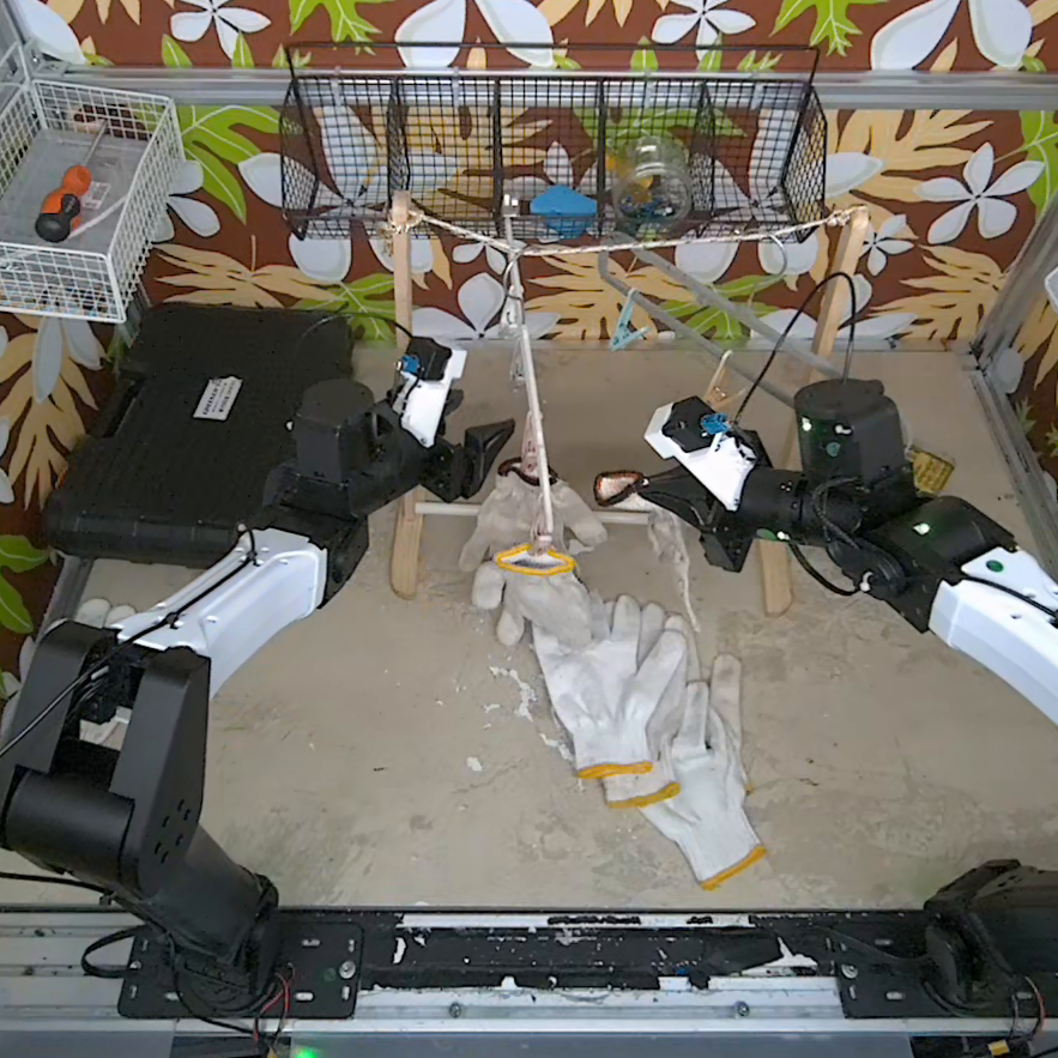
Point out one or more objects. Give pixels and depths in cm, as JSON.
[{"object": "blue object in basket", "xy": [560, 209], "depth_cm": 95.9}, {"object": "black wire basket", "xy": [505, 139], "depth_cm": 99.3}, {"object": "black plastic tool case", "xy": [164, 464], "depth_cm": 101.0}, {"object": "white wire basket", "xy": [53, 194], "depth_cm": 81.5}, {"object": "orange black screwdriver", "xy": [62, 210], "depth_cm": 81.2}, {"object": "clear glass jar", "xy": [656, 193], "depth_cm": 99.5}]
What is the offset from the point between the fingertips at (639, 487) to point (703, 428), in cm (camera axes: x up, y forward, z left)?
5.1, -12.3, -3.1
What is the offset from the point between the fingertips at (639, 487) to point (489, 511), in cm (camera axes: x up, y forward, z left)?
-3.4, 14.3, 13.7
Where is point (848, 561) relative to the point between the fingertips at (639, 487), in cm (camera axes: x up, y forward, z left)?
-3.9, -18.2, -11.6
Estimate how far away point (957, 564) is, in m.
0.550
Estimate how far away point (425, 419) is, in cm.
77.5
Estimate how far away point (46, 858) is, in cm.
46.0
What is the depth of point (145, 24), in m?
0.912
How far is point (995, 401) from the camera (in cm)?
123.2
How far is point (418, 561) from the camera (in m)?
1.012
